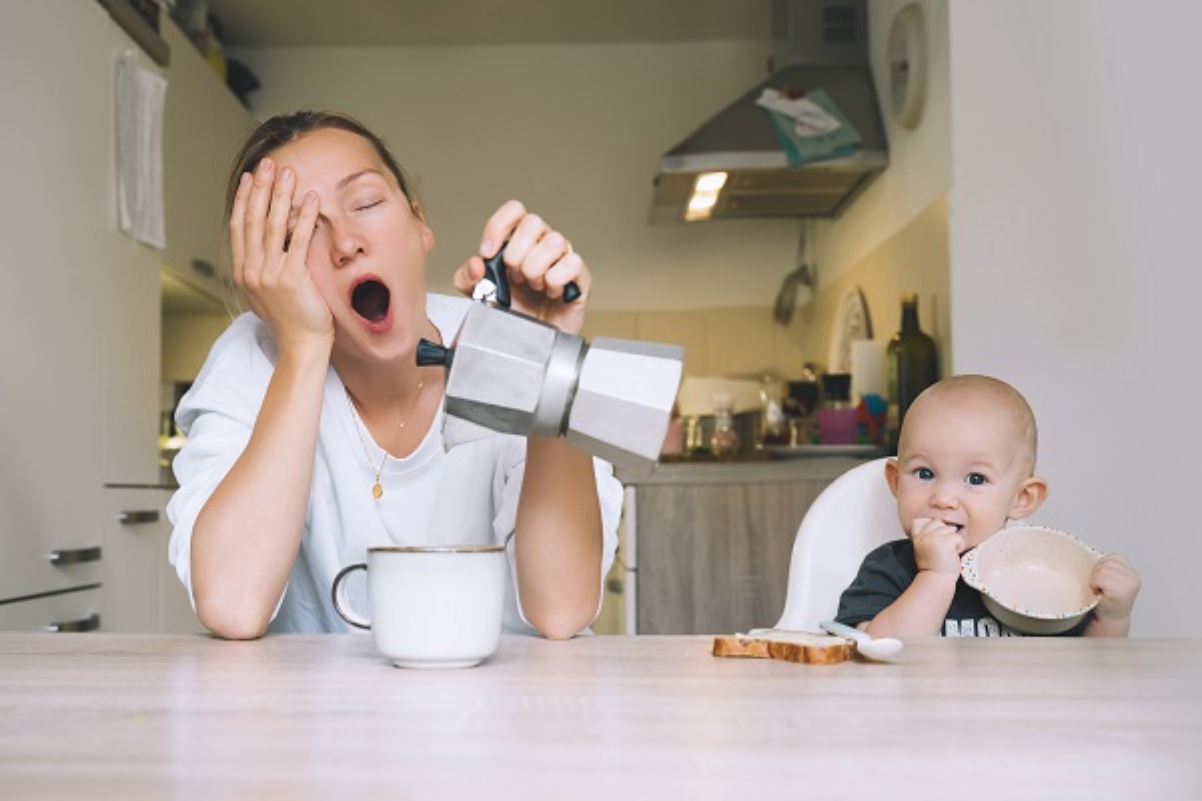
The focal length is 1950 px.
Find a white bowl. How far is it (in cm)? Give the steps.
Pixel: (1032, 577)
Edge pixels: (960, 559), (1096, 597)
Apparent size = √((1096 - 960)² + (597 - 559)²) = 141 px
Actual size ≈ 13.6 cm
Distance = focal length · actual size / apparent size = 1950 · 13.6 / 141 = 188.1 cm
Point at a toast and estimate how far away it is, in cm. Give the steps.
Pixel: (784, 647)
Edge pixels: (714, 643), (850, 649)
Apparent size = √((850 - 714)² + (649 - 643)²) = 136 px
Actual size ≈ 10.1 cm
Distance = focal length · actual size / apparent size = 1950 · 10.1 / 136 = 144.8 cm
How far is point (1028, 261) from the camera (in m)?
2.37
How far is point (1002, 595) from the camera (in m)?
1.88
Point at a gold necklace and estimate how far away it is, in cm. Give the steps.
Pixel: (363, 441)
Edge pixels: (371, 495), (419, 381)
Apparent size = √((419 - 371)² + (495 - 381)²) = 124 px
Actual size ≈ 12.2 cm
Distance = focal length · actual size / apparent size = 1950 · 12.2 / 124 = 191.9 cm
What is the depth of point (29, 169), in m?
2.99
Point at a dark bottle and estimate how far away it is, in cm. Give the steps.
Pixel: (908, 367)
Edge pixels: (894, 453), (916, 295)
Apparent size = √((916 - 894)² + (453 - 295)²) = 160 px
Actual size ≈ 27.9 cm
Distance = focal length · actual size / apparent size = 1950 · 27.9 / 160 = 340.0 cm
